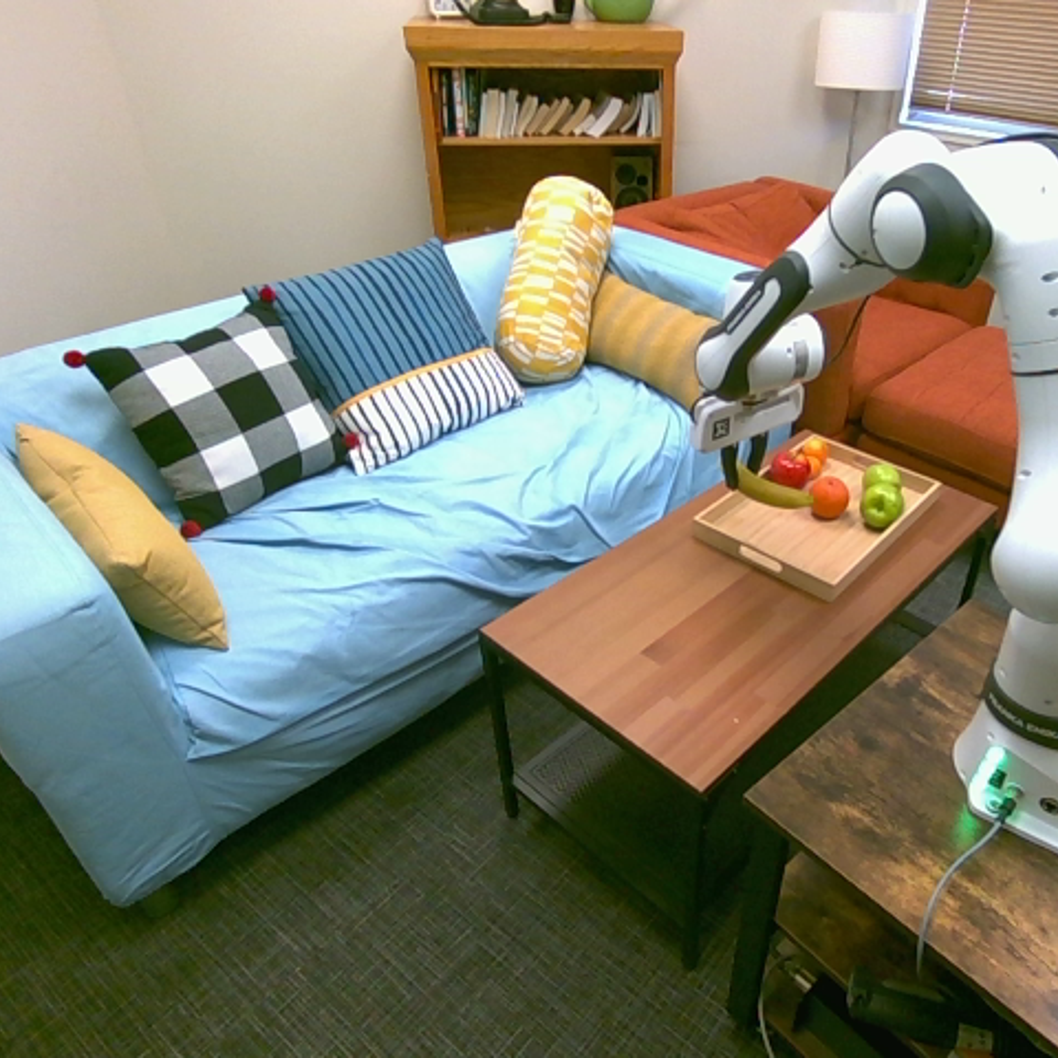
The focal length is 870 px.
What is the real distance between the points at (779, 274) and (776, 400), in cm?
36.0
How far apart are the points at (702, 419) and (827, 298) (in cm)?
33.0
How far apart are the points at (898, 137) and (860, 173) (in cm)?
4.8
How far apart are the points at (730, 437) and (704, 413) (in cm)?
7.0
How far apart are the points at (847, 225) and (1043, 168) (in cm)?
20.1
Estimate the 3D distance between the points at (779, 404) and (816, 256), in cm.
39.4
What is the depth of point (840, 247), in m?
0.952
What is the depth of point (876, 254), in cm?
93.2
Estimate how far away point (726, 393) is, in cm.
114.7
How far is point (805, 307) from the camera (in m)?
1.013
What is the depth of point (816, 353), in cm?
116.8
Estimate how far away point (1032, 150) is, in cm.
79.5
